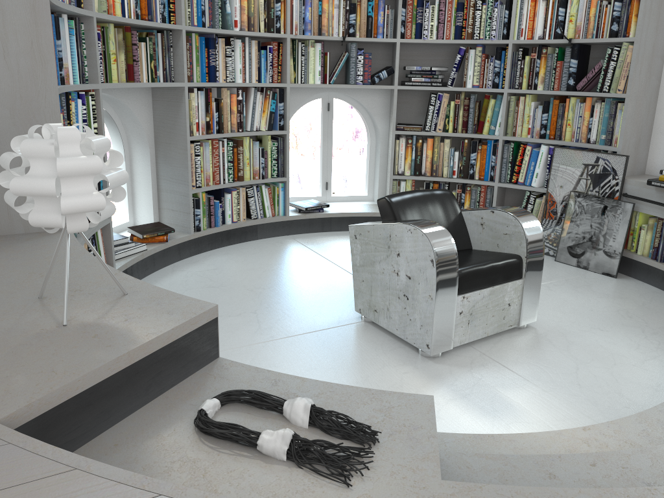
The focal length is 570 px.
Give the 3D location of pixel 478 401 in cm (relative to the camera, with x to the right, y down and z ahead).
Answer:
(64, 74, 252)

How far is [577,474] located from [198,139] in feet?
11.2

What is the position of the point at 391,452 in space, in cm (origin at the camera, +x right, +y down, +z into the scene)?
(14, 51, 134)

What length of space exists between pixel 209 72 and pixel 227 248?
1.36 m

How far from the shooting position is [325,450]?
52.8 inches

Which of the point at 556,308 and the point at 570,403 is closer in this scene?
the point at 570,403

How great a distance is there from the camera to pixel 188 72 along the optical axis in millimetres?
4139

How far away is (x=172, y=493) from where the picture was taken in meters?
0.95

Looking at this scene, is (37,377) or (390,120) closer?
(37,377)

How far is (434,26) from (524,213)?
2.27m

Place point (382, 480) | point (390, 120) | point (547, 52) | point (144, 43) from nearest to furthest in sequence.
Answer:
point (382, 480) → point (144, 43) → point (547, 52) → point (390, 120)

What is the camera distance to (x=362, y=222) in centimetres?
519

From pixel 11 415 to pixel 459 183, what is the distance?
14.5 ft

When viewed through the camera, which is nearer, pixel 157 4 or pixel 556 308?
pixel 556 308

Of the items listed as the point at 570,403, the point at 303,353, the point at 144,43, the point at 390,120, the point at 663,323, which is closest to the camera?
the point at 570,403

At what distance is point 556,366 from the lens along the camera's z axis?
2.84 metres

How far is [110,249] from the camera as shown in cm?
347

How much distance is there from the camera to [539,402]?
2.52 meters

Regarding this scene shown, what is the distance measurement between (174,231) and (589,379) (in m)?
2.86

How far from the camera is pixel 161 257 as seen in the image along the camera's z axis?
4.07 meters

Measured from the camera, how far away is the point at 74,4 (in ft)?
9.72

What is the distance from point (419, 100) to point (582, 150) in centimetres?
151

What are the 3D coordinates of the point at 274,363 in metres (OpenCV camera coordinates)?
(-0.28, 0.64, 2.80)
